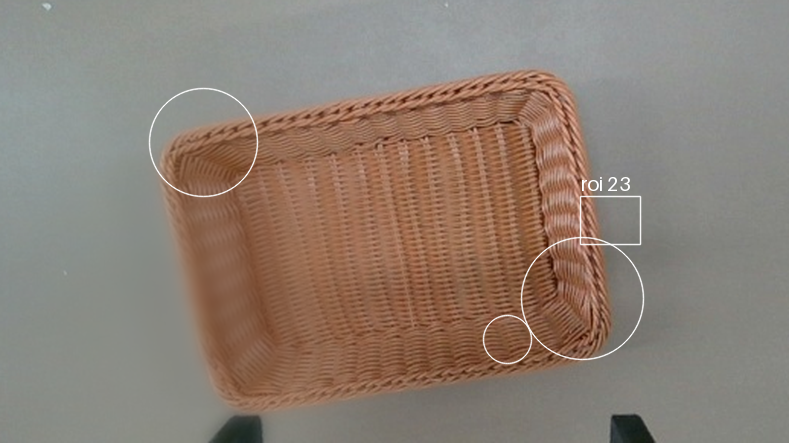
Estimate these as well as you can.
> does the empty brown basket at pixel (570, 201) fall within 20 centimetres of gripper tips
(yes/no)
No.
